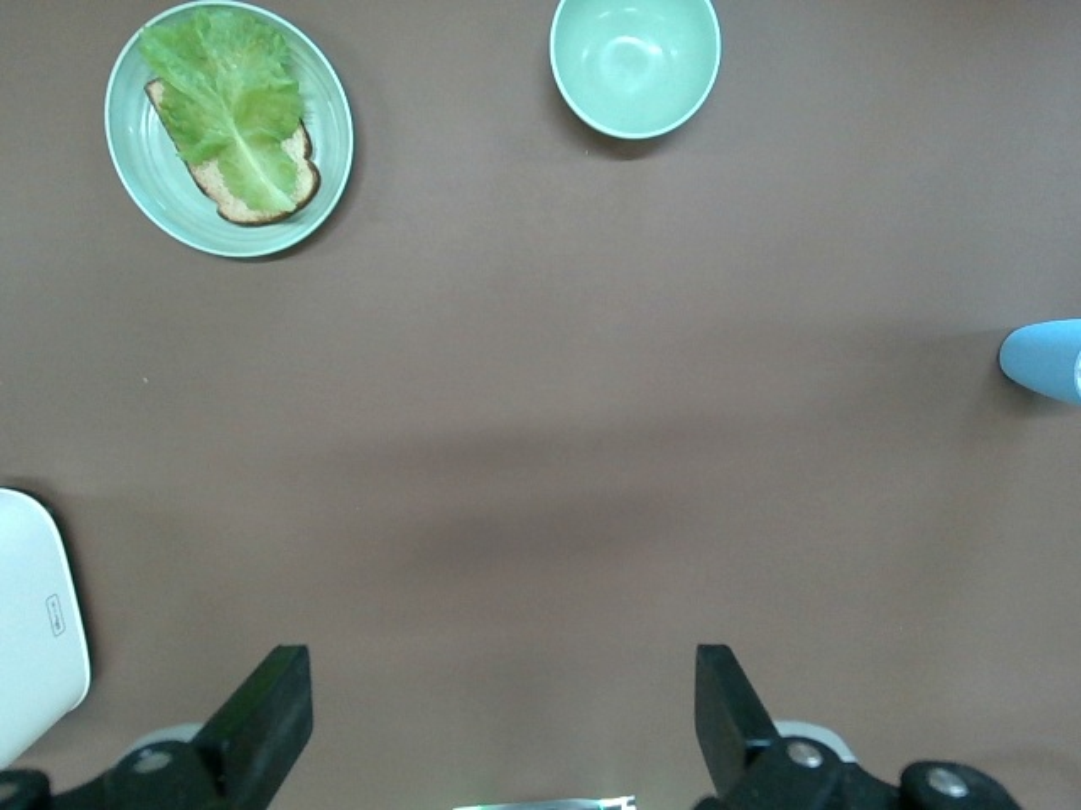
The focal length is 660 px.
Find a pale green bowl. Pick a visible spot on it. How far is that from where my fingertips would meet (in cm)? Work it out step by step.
Where the fingertips would meet: at (504, 659), depth ≈ 16.4 cm
Pale green bowl: at (637, 66), depth ≈ 54.8 cm
Forward = object depth − fingertip depth = 54.8 − 16.4 = 38.4 cm
Right of the fingertips ≈ 8.8 cm
Down from the fingertips ≈ -35.4 cm
Total distance = √(forward² + right² + down²) = √(38.4² + 8.8² + (-35.4)²) = 53.0 cm
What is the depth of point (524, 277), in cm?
59.0
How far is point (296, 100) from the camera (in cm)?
53.6
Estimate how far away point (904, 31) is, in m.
0.563
